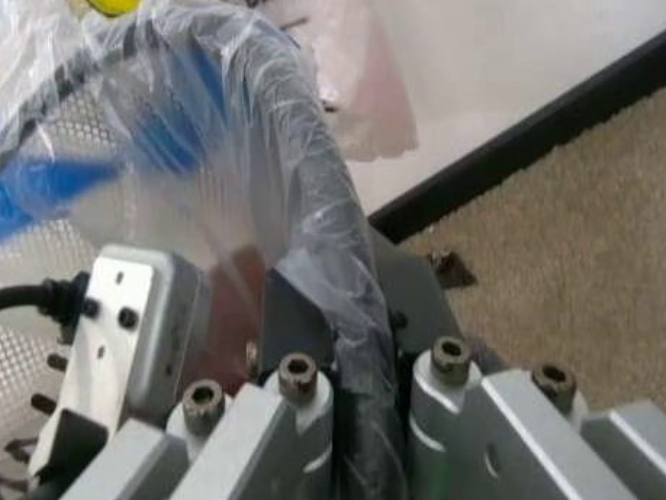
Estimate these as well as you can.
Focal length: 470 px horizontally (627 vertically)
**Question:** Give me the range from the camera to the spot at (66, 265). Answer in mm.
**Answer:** It's 192 millimeters away.

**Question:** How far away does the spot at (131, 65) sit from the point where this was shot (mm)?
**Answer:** 152 millimeters or so.

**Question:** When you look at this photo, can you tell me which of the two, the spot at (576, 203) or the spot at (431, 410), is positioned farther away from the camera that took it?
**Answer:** The spot at (576, 203), it's more distant.

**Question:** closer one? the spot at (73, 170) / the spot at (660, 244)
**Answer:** Closer: the spot at (73, 170)

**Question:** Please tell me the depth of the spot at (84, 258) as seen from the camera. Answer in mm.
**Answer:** The camera is 194 millimeters from the spot at (84, 258).

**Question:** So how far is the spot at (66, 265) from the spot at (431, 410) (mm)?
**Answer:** I'd say 170 millimeters.

